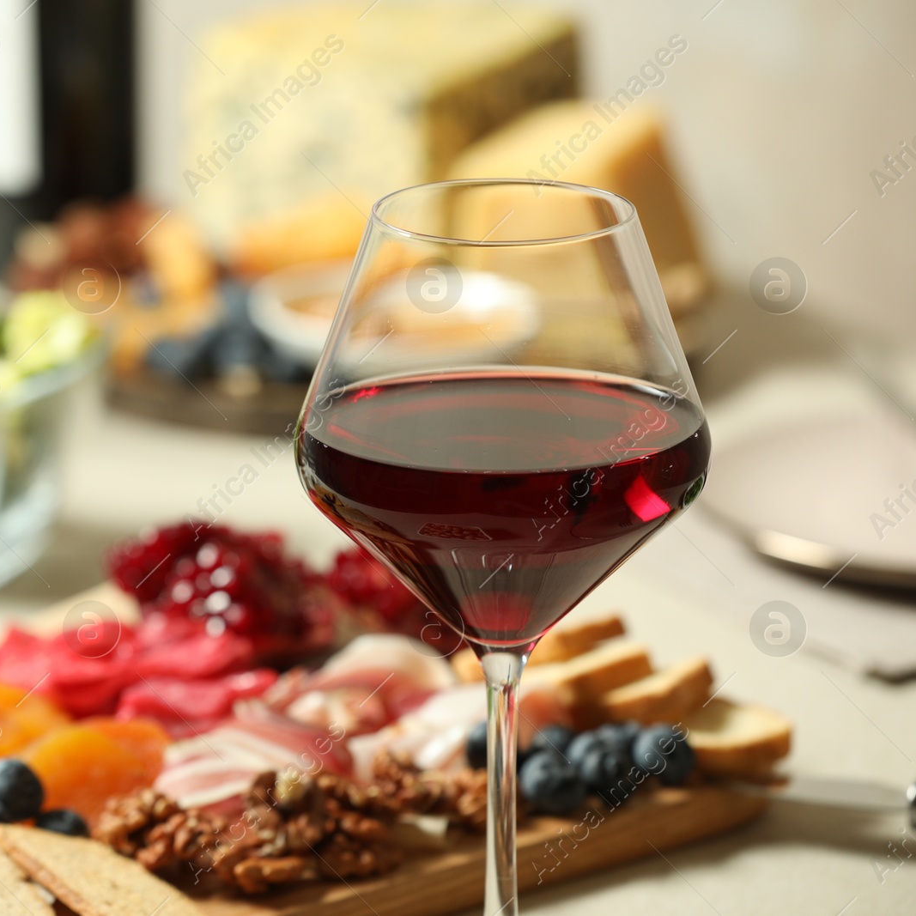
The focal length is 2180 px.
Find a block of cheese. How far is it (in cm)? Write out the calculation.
Position in the image: (606, 167)
Opposite edges: (512, 121), (705, 267)
Span in the image = sqrt((705 - 512)^2 + (267 - 121)^2) = 242 px
Actual span: about 11.0 cm
Depth = focal length * actual span / span in the image = 2180 * 11.0 / 242 = 99.1 cm
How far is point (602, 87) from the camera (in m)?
1.119
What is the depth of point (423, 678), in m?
0.633
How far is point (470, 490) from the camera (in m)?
0.461
